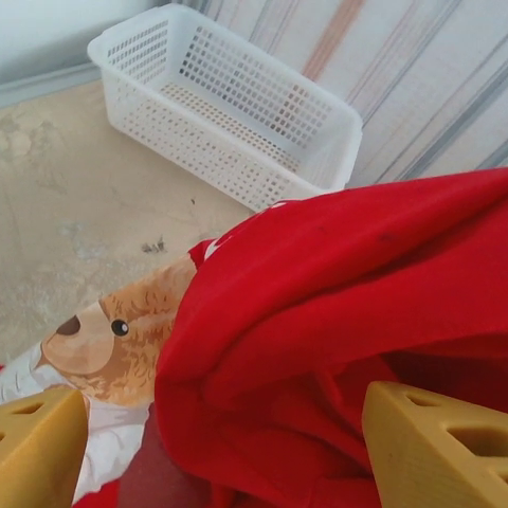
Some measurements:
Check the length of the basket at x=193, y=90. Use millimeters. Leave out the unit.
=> 349
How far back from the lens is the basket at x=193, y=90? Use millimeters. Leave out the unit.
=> 690
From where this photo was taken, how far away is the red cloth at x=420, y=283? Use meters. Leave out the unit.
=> 0.086
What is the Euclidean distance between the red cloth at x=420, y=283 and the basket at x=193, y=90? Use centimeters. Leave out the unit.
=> 66.9
